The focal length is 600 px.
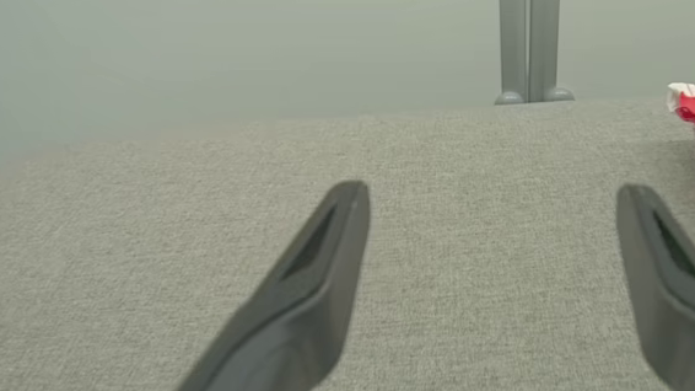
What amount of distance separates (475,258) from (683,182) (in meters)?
0.135

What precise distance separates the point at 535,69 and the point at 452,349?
58.2cm

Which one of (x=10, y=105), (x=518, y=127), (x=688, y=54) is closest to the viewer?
(x=518, y=127)

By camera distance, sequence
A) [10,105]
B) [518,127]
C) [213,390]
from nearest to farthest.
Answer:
[213,390]
[518,127]
[10,105]

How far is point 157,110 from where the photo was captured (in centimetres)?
82.7

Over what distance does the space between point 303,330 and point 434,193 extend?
10.50 inches

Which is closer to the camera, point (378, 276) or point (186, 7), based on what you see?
point (378, 276)

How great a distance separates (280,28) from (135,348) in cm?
54.0

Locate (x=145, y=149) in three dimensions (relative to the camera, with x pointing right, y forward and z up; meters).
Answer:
(-0.143, 0.468, 0.034)

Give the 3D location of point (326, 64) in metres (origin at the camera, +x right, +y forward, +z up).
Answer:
(-0.025, 0.769, 0.166)

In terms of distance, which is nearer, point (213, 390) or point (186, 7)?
point (213, 390)

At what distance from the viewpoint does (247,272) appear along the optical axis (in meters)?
0.311

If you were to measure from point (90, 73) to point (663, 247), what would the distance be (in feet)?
2.697

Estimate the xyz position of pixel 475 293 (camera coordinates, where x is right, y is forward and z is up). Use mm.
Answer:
(58, 268, -45)

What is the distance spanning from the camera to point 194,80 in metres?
0.799

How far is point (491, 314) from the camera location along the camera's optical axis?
0.840 feet

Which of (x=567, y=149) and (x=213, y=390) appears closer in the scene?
(x=213, y=390)

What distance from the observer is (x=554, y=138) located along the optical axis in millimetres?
382

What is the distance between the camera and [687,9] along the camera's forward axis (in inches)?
26.55

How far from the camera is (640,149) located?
350 mm

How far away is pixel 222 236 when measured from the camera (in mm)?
342

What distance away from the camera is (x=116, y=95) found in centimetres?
82.1

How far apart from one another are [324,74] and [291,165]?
15.72 inches
